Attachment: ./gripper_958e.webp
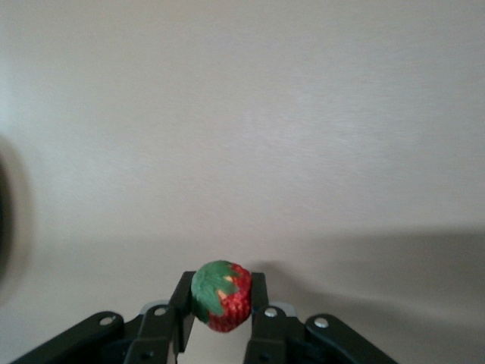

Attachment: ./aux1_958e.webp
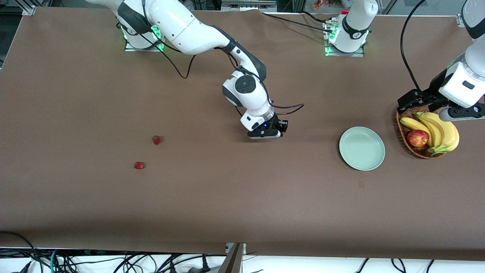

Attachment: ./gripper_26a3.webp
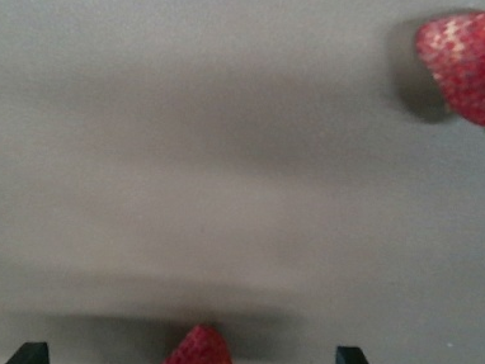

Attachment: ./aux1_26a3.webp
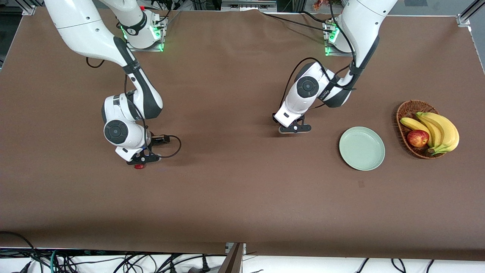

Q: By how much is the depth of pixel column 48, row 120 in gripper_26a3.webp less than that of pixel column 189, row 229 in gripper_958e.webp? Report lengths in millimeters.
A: 66 millimetres
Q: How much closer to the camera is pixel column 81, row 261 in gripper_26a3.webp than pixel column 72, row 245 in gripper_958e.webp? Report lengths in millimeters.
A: 103 millimetres
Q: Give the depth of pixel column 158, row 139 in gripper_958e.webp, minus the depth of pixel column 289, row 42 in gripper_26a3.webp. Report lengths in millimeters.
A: 83 millimetres
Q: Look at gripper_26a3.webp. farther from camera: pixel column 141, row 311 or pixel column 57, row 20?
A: pixel column 141, row 311
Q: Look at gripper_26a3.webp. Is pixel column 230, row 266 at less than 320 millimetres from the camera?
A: yes
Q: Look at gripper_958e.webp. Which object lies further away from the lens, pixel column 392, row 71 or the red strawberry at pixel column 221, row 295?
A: pixel column 392, row 71
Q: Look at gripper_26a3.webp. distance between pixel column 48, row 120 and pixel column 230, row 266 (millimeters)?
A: 70 millimetres
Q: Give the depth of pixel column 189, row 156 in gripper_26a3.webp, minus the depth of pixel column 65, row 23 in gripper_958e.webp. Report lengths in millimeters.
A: -118 millimetres
